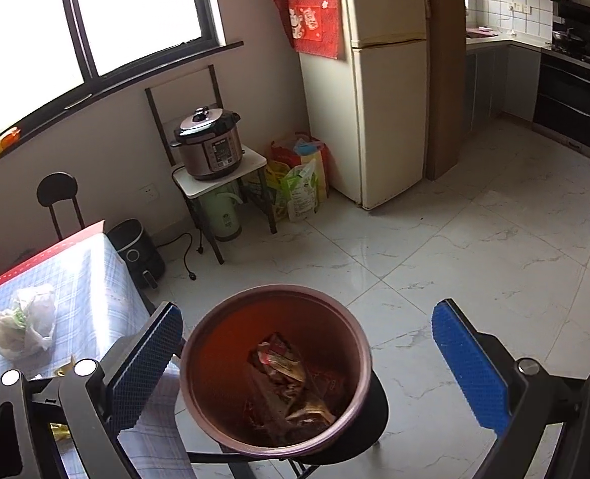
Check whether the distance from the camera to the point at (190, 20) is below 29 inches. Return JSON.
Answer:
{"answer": false}
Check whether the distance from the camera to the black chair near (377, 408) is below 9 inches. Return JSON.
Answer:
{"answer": false}
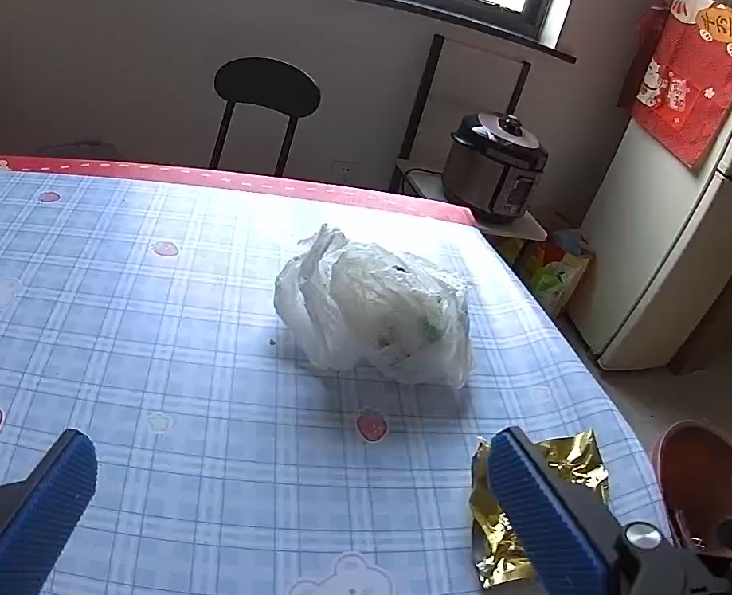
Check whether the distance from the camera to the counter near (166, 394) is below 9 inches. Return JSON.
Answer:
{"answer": false}
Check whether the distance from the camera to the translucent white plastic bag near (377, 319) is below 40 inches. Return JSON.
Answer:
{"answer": true}
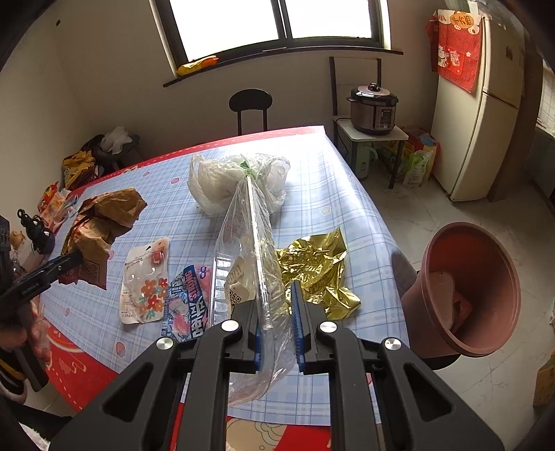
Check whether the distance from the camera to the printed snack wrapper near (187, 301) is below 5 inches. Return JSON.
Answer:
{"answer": false}
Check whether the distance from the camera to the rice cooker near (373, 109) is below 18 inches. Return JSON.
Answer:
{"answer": false}
